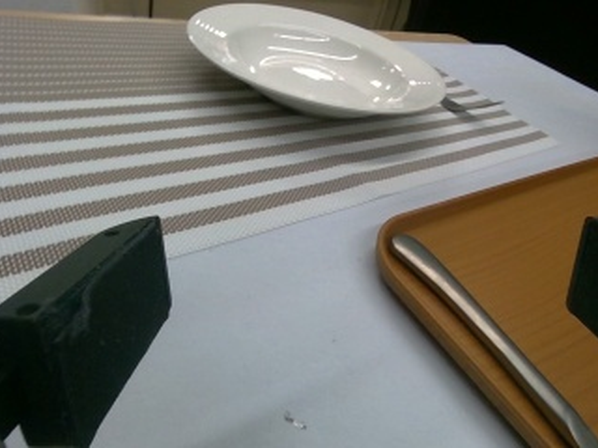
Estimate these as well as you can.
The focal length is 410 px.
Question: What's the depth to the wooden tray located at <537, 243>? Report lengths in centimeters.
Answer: About 24.2 centimeters

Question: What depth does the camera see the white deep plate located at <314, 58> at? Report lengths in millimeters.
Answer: About 390 millimeters

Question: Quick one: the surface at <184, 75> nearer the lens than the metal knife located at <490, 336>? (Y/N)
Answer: N

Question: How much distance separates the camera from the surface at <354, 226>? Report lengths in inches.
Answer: About 8.9 inches

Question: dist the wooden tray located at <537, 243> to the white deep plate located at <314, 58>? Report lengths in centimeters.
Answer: About 26.2 centimeters

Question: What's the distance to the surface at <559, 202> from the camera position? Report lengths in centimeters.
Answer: About 28.7 centimeters

